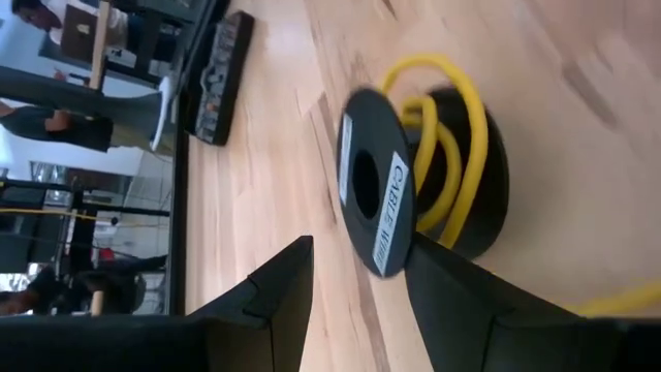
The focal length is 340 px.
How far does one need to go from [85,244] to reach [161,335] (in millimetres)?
2897

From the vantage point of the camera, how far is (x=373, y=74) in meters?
0.197

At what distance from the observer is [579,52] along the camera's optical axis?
0.361 feet

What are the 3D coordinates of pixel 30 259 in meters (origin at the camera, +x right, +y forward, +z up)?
(-1.915, 2.095, -0.448)

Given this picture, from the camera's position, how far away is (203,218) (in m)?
0.437

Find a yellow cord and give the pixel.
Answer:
(453, 155)

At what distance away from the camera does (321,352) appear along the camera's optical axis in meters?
0.197

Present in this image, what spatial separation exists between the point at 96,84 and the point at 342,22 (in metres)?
3.071

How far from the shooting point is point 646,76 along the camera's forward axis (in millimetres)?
96

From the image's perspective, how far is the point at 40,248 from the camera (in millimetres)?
2132

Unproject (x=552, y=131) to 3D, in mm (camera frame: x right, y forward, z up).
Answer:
(75, 114, 20)

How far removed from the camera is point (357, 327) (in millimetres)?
176

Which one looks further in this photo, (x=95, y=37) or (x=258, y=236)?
(x=95, y=37)

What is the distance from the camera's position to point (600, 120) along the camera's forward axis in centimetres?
10.2

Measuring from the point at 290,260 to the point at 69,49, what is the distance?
3279 mm

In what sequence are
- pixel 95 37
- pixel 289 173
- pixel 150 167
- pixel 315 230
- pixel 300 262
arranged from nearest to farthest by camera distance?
1. pixel 300 262
2. pixel 315 230
3. pixel 289 173
4. pixel 95 37
5. pixel 150 167

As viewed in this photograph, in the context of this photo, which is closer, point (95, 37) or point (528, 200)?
point (528, 200)

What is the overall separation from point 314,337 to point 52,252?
2697 mm
